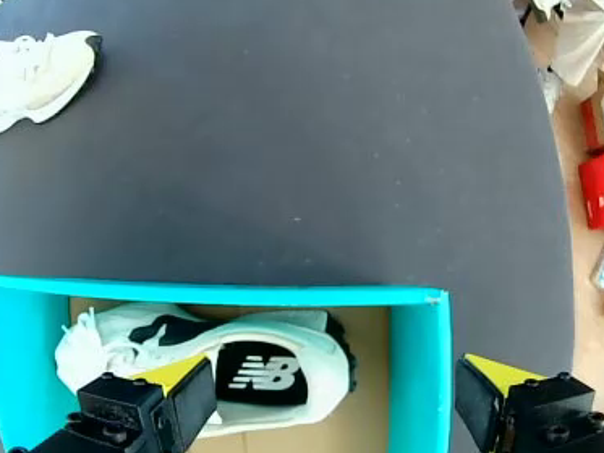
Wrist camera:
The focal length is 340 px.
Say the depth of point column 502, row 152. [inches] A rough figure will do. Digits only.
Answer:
13
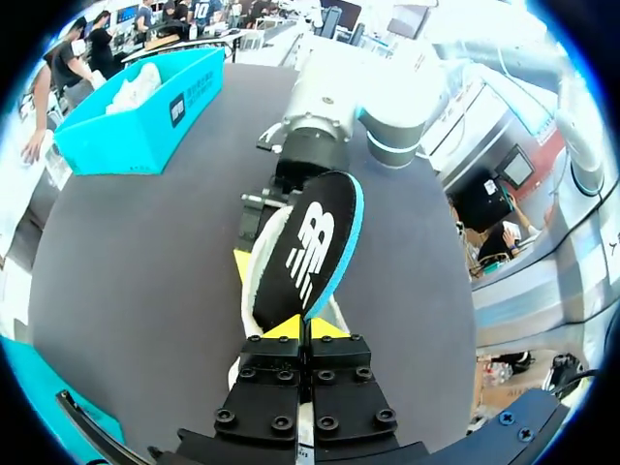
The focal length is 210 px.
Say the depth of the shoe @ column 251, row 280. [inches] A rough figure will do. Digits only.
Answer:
7
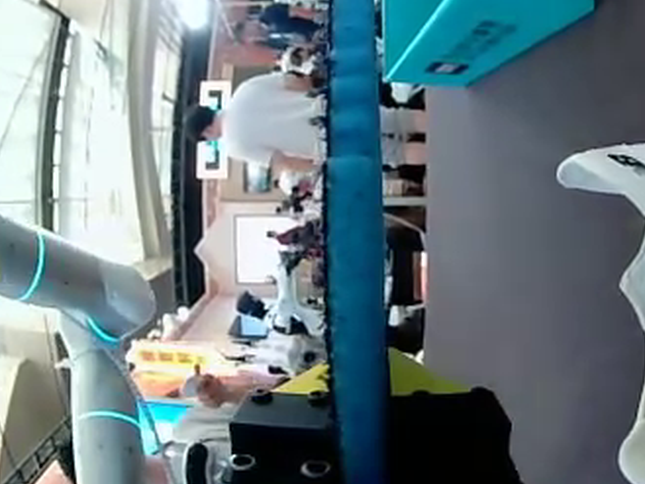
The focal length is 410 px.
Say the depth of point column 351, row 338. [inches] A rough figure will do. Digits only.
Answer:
3
